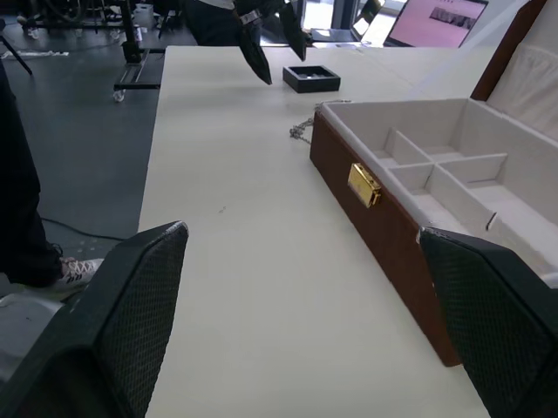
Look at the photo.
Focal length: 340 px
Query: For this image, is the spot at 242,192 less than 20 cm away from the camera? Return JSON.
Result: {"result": false}
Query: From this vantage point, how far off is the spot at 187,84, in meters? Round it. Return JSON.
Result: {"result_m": 0.49}
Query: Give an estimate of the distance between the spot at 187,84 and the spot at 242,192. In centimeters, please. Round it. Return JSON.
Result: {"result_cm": 28}
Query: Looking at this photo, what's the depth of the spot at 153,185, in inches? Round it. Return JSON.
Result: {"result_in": 12}
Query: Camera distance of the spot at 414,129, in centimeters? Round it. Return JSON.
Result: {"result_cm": 34}
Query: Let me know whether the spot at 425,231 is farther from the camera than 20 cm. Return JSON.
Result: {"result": false}
